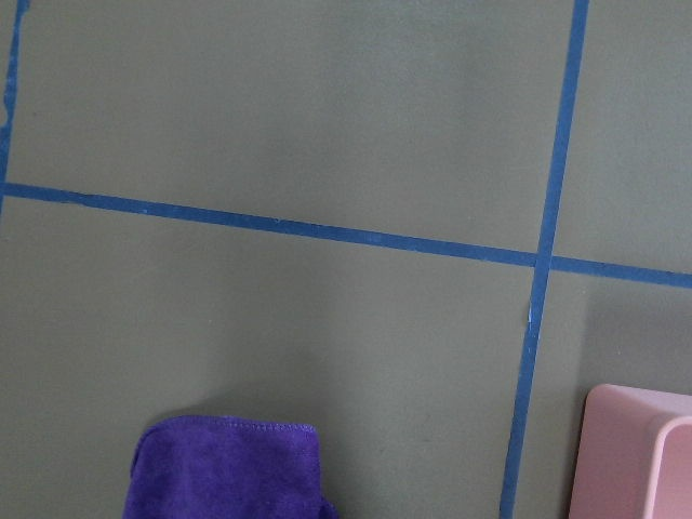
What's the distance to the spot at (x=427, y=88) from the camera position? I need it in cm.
35.6 cm
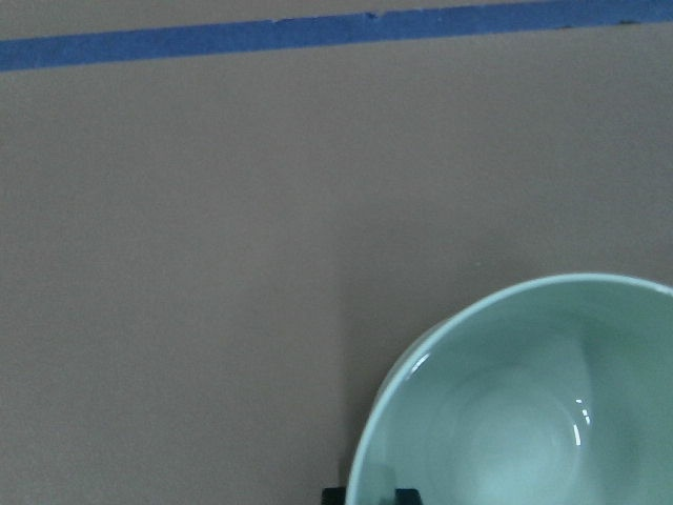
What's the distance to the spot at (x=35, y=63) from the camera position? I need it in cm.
14.9 cm
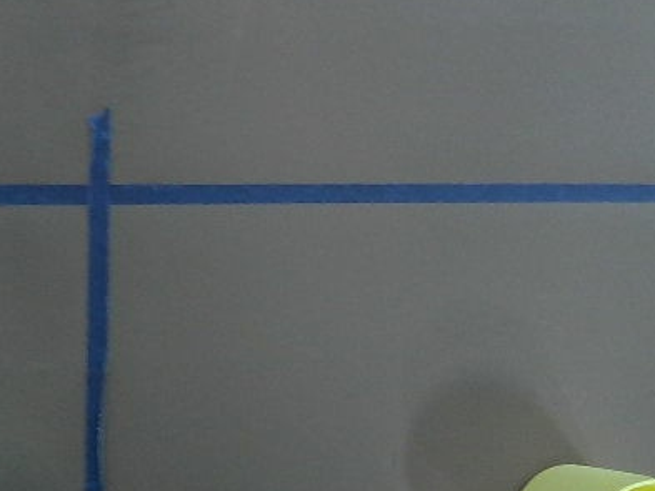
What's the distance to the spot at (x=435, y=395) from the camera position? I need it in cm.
38.1 cm
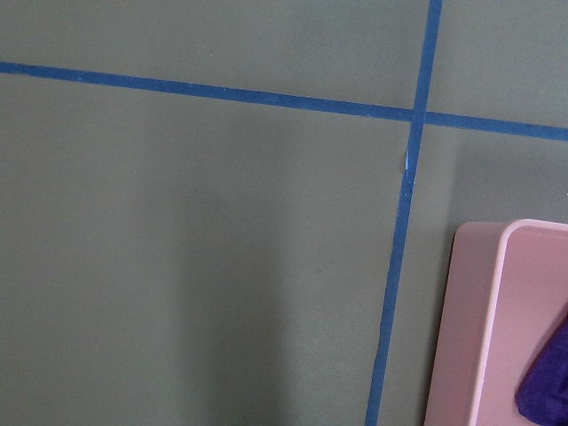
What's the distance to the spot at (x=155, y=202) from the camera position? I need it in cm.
35.4 cm
